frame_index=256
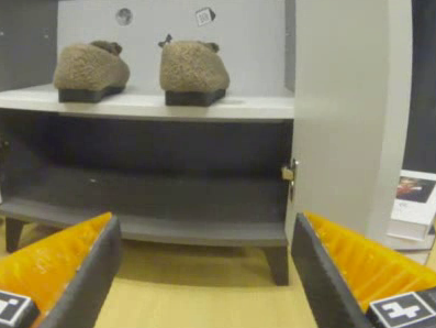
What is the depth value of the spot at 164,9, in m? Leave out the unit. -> 0.615
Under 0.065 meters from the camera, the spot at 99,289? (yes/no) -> No
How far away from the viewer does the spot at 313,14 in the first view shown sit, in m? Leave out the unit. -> 0.298
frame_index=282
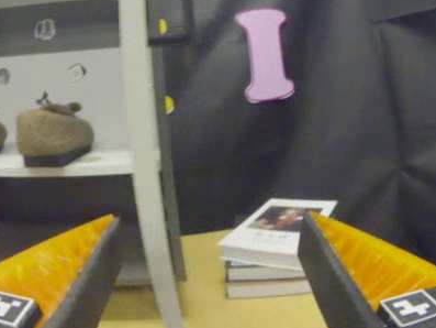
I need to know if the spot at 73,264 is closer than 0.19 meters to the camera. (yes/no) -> Yes
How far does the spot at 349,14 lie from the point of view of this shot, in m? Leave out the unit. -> 0.934
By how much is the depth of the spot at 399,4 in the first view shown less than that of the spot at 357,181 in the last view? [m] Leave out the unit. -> 0.948
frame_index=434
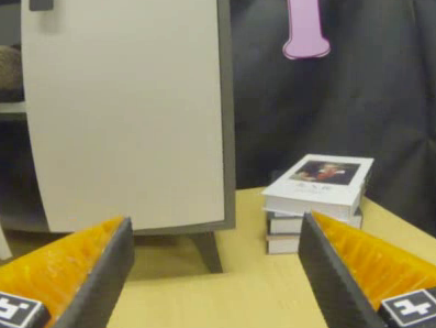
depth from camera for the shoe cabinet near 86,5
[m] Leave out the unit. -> 0.349
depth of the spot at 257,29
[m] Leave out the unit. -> 0.880
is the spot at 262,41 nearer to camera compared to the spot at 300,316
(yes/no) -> No
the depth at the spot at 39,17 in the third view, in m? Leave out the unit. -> 0.338
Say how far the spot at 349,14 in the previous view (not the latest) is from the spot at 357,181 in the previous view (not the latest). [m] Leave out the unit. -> 0.601
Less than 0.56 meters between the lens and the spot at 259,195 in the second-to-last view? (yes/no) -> No
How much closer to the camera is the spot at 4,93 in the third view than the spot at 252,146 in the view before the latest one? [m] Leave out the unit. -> 0.603
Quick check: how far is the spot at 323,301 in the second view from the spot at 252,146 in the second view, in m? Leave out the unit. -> 0.891
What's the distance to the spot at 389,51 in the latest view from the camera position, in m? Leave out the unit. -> 0.947
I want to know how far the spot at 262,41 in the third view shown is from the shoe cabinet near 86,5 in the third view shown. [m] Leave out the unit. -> 0.638
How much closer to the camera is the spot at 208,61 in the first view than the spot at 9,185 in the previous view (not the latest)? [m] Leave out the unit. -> 0.283
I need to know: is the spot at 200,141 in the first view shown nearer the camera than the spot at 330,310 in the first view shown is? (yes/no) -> No
